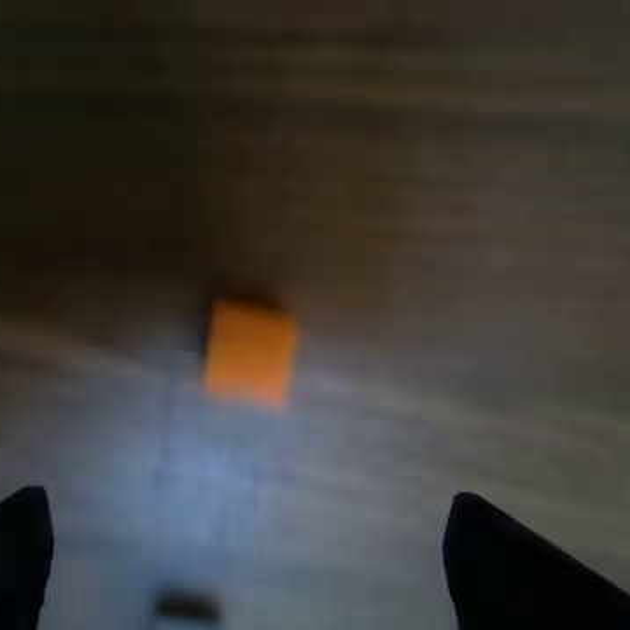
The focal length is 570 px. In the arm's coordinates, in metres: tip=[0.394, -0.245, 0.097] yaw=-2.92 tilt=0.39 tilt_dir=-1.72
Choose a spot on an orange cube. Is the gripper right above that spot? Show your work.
Orange cube: at (252, 352)
Spot straight below the gripper: (218, 387)
Error right in the image ~ 0.010 m
Error up in the image ~ 0.016 m
Image right, in the arm's axes = (cos(yaw), sin(yaw)) = (cos(-2.92), sin(-2.92)) = (-0.976, -0.220)
Image up, in the arm's axes = (-sin(yaw), cos(yaw)) = (0.220, -0.976)
Move = error right * image right + error up * image up = 0.010 * (-0.976, -0.220) + 0.016 * (0.220, -0.976) = (-0.006, -0.018) m
New position = tip + move = (0.394, -0.245) + (-0.006, -0.018) = (0.388, -0.263) m
Length of the move = sqrt((-0.006)**2 + (-0.018)**2) = 0.019 m
Lined up (within 0.02 m)? 0.019 < 0.02, so yes
